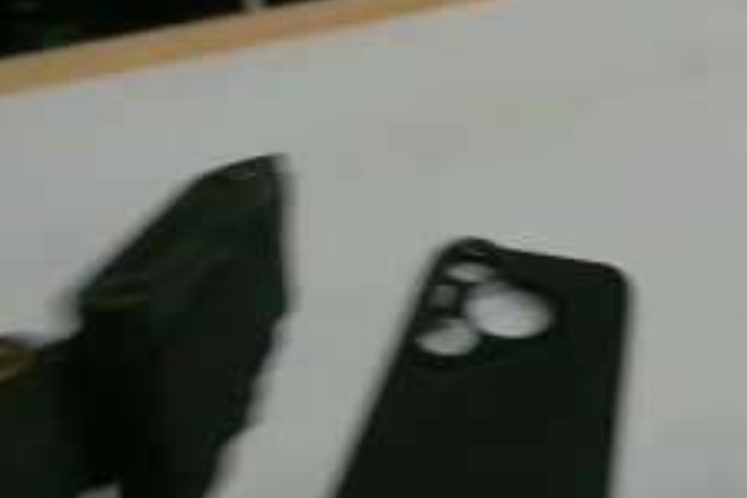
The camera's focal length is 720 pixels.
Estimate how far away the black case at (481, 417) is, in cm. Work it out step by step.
Physical size: about 7.1 cm
Endpoints: (378, 406), (612, 431)
Size in the image = sqrt((612 - 378)^2 + (431 - 406)^2) = 235 px
Depth = focal length * physical size / size in the image = 720 * 7.1 / 235 = 21.8 cm
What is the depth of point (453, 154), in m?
0.345
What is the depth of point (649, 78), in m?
0.404
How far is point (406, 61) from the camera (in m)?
0.419
